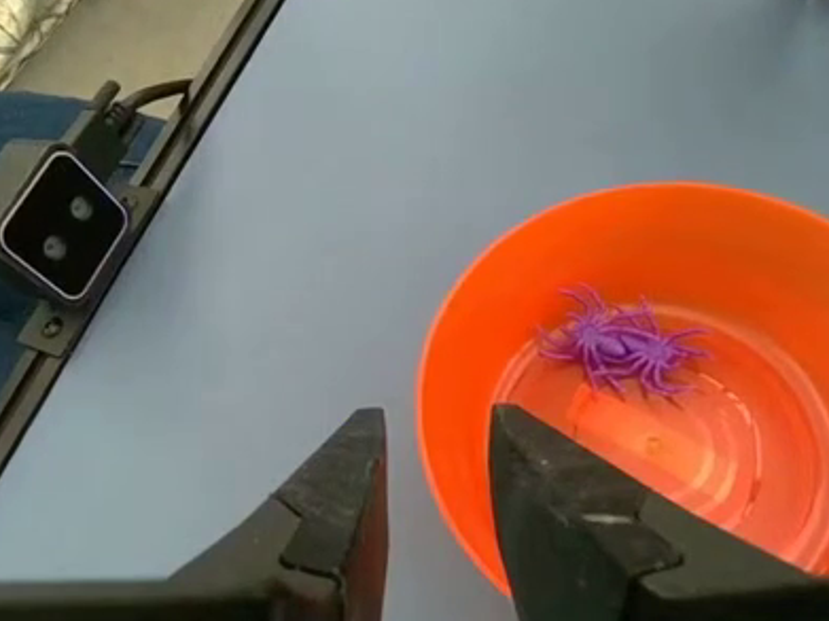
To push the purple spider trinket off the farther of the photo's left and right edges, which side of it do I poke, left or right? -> right
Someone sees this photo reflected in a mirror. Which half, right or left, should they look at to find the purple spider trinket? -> left
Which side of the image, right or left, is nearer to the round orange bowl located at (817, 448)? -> right
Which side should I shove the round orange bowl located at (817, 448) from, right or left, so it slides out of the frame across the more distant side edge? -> right
